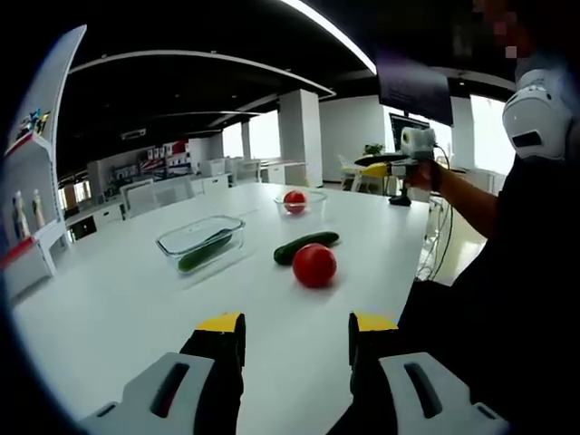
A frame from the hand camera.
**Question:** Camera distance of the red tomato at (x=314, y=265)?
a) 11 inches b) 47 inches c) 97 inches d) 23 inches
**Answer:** a

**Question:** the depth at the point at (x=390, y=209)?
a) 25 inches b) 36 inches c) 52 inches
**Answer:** a

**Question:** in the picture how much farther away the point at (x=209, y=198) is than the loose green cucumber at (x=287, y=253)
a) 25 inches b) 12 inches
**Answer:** a

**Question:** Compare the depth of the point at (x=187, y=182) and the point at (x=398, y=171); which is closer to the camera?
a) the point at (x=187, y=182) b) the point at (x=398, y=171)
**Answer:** b

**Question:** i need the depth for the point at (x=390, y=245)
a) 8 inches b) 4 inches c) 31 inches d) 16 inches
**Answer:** d

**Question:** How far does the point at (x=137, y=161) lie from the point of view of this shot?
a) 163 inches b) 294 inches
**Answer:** a

